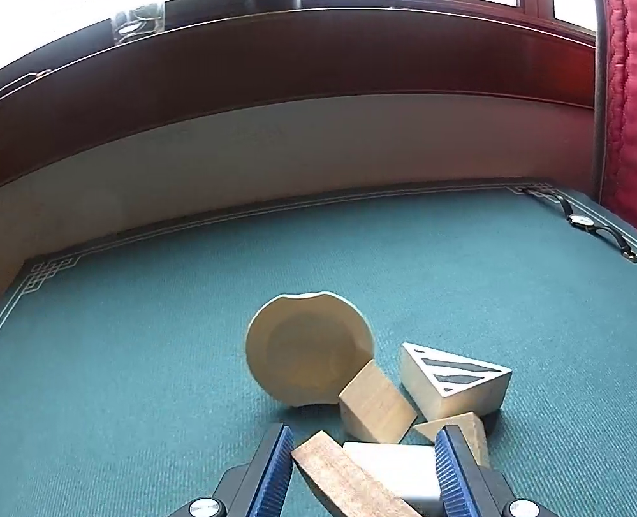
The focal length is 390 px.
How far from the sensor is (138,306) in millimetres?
311

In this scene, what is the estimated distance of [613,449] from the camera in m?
0.145

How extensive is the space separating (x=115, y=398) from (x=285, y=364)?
122 mm

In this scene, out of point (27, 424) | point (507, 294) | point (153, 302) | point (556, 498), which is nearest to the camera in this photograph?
point (556, 498)

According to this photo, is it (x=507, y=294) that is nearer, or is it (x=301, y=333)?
(x=301, y=333)

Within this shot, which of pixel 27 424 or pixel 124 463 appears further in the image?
pixel 27 424

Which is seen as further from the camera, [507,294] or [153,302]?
[153,302]

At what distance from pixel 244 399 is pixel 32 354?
21.7 centimetres

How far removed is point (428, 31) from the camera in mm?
426

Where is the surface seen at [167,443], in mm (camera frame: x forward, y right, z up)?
(187, -85, -96)

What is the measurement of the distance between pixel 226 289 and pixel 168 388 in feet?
0.357

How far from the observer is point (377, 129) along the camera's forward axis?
472mm

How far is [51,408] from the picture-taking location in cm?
21.3

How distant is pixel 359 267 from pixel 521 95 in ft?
1.254

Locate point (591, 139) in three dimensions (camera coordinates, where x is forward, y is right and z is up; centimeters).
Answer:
(51.9, 43.6, 22.0)

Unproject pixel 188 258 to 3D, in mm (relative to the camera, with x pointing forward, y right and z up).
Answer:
(375, -128, 3)

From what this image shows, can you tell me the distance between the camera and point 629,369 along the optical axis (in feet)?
0.629

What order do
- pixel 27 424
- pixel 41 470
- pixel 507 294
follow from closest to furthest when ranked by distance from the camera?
pixel 41 470
pixel 27 424
pixel 507 294

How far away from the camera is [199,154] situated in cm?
44.6

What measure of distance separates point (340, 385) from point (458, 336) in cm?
9.2

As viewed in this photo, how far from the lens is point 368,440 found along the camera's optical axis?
0.173m

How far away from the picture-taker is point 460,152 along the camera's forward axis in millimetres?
500

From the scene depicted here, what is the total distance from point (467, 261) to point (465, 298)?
0.057 meters
